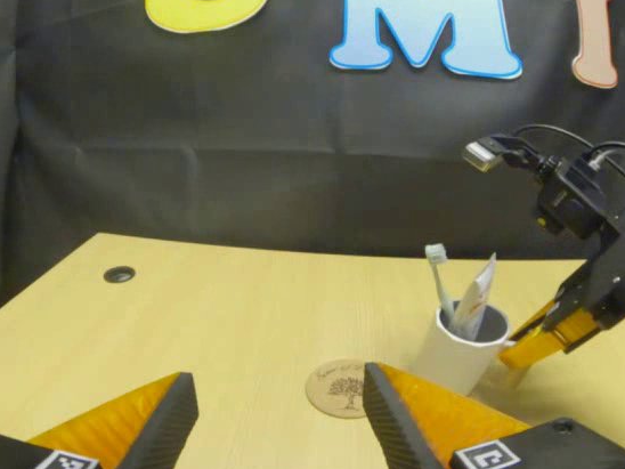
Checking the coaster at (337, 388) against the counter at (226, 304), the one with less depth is the coaster.
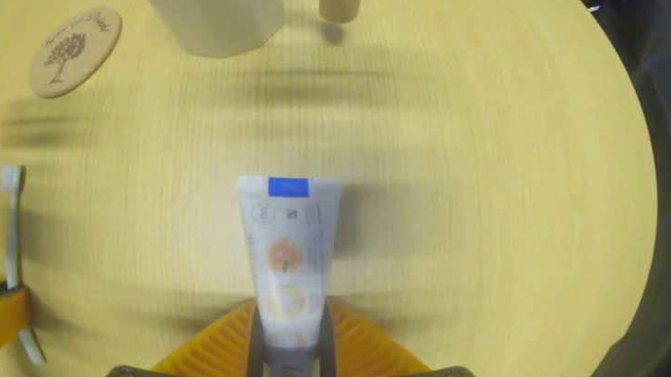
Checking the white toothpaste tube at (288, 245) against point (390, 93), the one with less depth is the white toothpaste tube at (288, 245).
